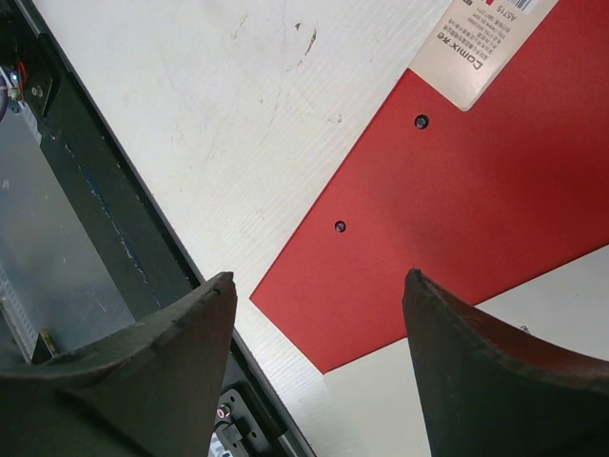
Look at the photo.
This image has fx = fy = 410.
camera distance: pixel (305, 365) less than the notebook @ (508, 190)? no
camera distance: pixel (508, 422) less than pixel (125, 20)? yes
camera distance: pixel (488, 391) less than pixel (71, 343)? yes
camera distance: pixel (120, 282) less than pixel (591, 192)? no
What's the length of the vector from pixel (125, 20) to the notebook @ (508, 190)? roughly 15.0 inches
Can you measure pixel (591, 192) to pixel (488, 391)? roughly 6.5 inches
